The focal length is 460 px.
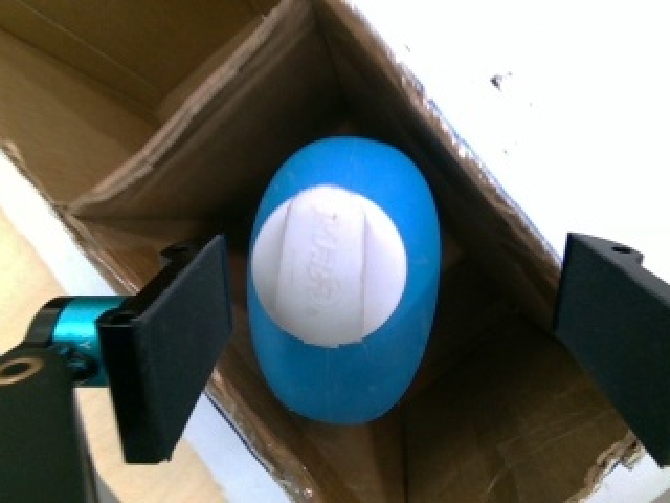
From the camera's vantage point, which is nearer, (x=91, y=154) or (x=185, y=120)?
(x=185, y=120)

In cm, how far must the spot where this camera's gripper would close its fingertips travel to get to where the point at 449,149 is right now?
3.9

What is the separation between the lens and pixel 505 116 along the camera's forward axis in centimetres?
27.0

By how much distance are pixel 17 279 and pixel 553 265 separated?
340 millimetres

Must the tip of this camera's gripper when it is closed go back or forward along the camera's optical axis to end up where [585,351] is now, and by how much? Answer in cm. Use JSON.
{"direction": "back", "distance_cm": 2.2}

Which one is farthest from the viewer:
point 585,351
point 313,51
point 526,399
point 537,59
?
point 537,59

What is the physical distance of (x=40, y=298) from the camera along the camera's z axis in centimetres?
31.3

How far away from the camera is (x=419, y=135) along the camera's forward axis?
0.136 meters

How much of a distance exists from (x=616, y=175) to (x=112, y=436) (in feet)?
1.195

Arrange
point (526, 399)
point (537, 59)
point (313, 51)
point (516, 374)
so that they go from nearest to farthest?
point (313, 51)
point (526, 399)
point (516, 374)
point (537, 59)

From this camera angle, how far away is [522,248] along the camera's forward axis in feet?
0.411

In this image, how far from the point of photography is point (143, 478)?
31.0 centimetres

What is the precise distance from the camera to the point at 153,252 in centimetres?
15.2

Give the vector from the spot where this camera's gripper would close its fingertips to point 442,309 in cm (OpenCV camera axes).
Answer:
(5.2, 2.8, 16.2)

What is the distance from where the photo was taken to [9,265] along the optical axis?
1.039 feet

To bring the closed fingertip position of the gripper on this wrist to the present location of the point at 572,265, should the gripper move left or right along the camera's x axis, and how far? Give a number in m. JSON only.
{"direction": "right", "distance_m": 0.036}

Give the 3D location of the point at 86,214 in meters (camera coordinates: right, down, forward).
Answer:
(-0.069, -0.010, 0.130)

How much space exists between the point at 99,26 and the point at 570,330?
235 millimetres

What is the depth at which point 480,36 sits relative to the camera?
27.0 cm

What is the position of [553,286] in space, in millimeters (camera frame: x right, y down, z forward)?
(59, 9, 119)

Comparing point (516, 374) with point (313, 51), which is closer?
point (313, 51)

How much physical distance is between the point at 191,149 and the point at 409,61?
0.593 feet

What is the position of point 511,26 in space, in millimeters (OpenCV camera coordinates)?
(107, -136, 268)

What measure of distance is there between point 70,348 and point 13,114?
0.343ft

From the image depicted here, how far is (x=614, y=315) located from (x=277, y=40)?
0.110 meters

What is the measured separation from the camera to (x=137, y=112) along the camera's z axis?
10.33 inches

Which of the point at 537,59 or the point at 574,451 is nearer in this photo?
the point at 574,451
